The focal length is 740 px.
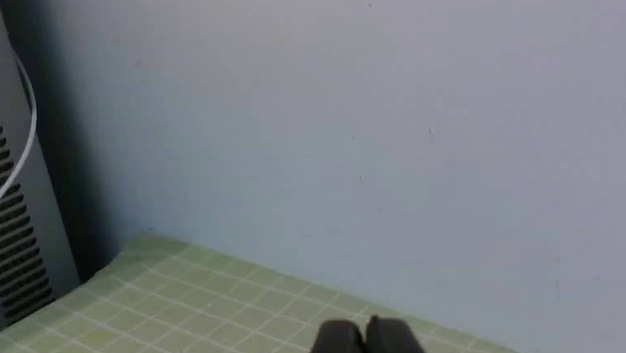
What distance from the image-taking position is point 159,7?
0.772 meters

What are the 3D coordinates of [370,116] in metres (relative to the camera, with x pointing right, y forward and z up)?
(0.052, 0.668, 0.054)

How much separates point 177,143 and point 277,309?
22.7cm

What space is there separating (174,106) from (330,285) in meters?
0.262

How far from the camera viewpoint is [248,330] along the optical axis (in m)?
0.742

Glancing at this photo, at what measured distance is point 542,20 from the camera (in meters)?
0.536

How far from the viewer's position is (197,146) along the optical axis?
0.831 m

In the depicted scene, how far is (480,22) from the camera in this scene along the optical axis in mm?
566

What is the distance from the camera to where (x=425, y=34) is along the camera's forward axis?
0.598 m

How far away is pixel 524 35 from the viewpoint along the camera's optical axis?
1.800 ft

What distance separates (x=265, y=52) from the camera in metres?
0.710

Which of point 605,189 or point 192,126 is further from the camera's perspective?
point 192,126

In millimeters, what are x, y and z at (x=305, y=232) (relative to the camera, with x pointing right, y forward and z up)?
(-8, 785, -59)

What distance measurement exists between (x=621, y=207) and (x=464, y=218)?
13.8 cm

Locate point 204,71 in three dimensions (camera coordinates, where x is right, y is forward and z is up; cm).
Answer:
(-11.3, 77.2, 10.9)

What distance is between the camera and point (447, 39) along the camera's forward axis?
1.929ft

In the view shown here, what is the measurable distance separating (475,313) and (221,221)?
316 millimetres

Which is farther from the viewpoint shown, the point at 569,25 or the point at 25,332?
the point at 25,332

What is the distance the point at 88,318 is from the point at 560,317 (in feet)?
1.566

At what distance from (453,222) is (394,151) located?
0.082 m

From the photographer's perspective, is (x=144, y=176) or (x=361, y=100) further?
(x=144, y=176)
